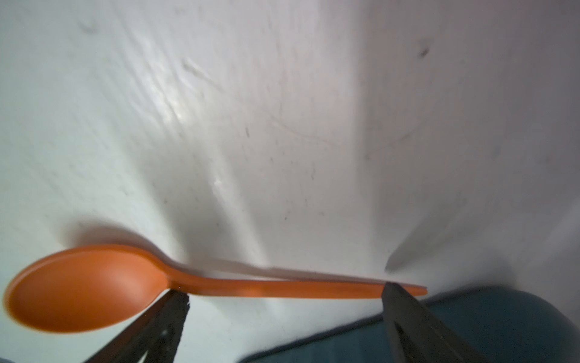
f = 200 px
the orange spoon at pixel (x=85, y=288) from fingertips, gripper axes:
82 millimetres to the left / 14 millimetres up / 8 millimetres back
